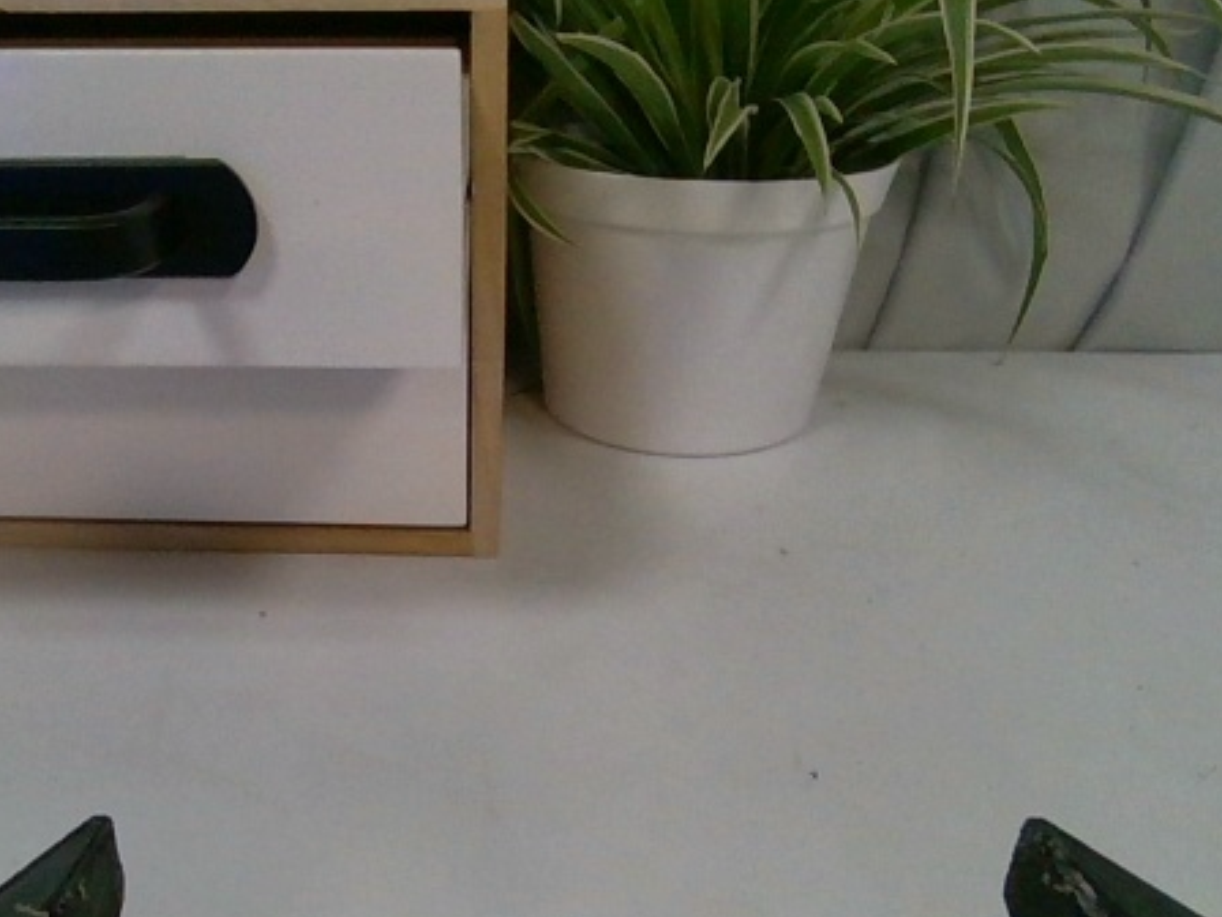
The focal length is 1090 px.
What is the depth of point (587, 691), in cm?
36.9
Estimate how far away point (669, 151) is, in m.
0.47
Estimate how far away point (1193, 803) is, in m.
0.32
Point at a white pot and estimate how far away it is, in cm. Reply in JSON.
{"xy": [691, 298], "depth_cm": 47.7}
